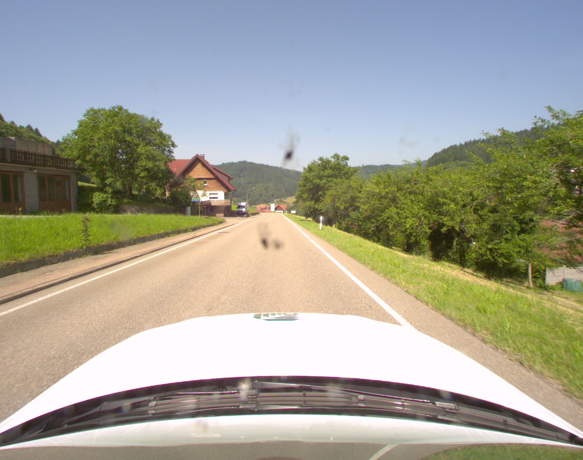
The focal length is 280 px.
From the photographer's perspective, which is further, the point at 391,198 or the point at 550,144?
the point at 391,198

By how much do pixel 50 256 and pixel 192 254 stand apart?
3908 mm

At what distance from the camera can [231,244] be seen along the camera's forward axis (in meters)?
12.4

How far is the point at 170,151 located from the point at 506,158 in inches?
1341

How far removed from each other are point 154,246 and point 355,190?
1738cm

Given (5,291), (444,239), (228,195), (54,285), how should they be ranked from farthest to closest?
(228,195) > (444,239) > (54,285) > (5,291)

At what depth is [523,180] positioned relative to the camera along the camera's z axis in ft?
20.8

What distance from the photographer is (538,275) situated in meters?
27.0

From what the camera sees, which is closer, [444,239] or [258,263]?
[258,263]

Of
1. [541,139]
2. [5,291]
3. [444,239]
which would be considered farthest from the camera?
[444,239]

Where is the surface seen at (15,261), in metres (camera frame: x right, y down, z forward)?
(-6.67, 0.76, 6.26)

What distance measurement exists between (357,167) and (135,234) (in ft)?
88.6

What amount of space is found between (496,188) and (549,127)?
7.00 feet

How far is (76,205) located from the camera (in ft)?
88.5

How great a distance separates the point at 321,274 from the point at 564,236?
5208 millimetres

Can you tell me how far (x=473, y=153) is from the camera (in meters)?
7.86

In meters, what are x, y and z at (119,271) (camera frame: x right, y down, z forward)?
(-4.52, 1.06, 6.98)

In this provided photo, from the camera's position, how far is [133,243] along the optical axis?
38.4 ft

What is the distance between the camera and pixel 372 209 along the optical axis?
18.6 meters

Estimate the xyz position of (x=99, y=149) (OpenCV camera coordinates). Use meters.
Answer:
(-18.94, -7.78, 25.30)

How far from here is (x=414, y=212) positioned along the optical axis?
14.5m

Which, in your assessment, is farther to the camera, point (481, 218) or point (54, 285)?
point (481, 218)

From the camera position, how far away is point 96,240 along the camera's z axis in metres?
9.38
